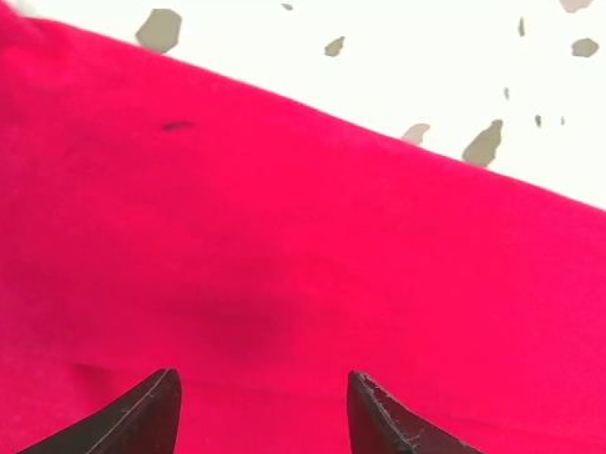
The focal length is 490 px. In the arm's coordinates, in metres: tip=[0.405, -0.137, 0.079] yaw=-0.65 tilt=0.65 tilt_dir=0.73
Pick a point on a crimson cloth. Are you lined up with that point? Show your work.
Crimson cloth: at (110, 213)
Going straight down, the gripper lands at: (246, 326)
Gap right in the picture ≈ -0.052 m
Gap up in the picture ≈ 0.047 m
Picture right, in the arm's axes = (cos(yaw), sin(yaw)) = (cos(-0.65), sin(-0.65)) = (0.796, -0.605)
Picture up, in the arm's axes = (-sin(yaw), cos(yaw)) = (0.605, 0.796)
Move = gap right * picture right + gap up * picture up = -0.052 * (0.796, -0.605) + 0.047 * (0.605, 0.796) = (-0.013, 0.069) m
Target = tip + move = (0.405, -0.137) + (-0.013, 0.069) = (0.392, -0.068) m
Distance to move = sqrt((-0.013)^2 + 0.069^2) = 0.070 m
Lined up (within 0.02 m)? 0.070 >= 0.02, so no
